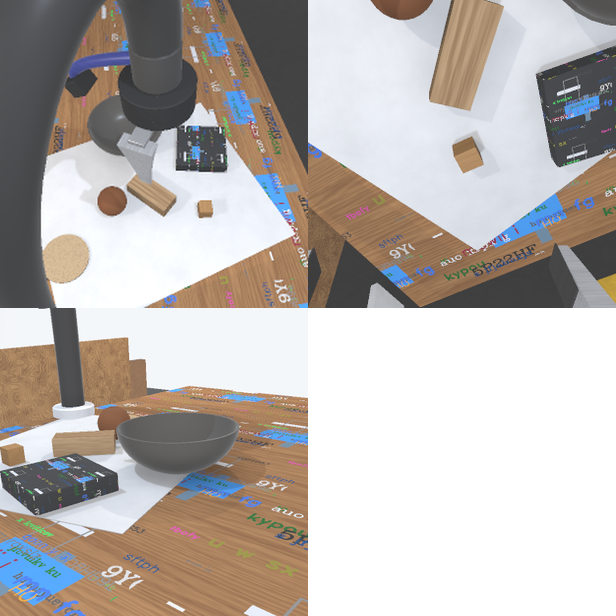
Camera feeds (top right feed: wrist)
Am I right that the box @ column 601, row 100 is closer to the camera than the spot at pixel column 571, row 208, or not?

yes

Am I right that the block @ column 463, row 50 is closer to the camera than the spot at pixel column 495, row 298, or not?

yes

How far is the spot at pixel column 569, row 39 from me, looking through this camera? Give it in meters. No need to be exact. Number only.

0.30

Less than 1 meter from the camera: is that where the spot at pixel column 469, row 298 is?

no

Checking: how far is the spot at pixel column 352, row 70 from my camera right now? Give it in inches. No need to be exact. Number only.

11

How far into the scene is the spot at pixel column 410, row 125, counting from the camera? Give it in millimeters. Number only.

326

